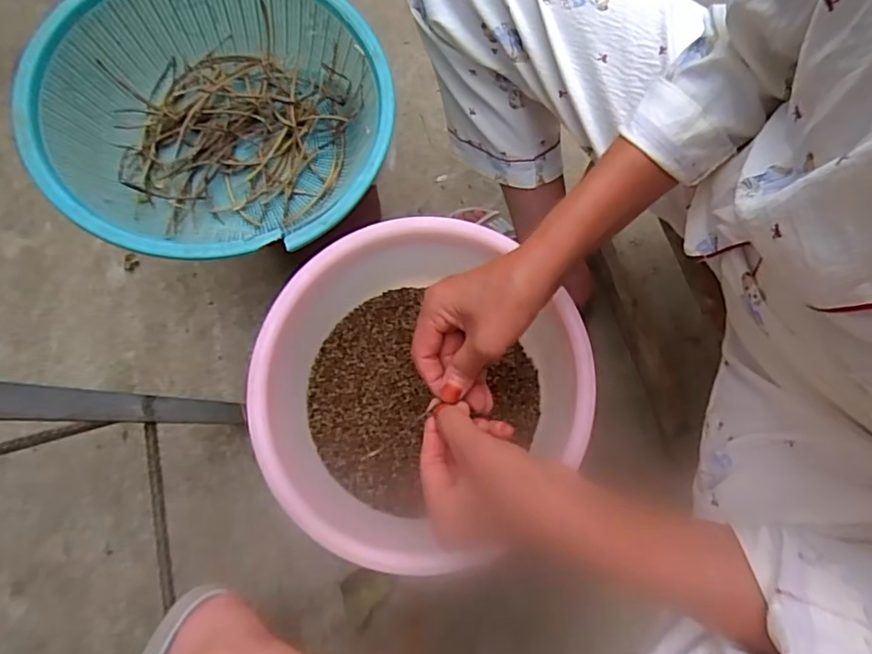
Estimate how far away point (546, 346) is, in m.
0.480
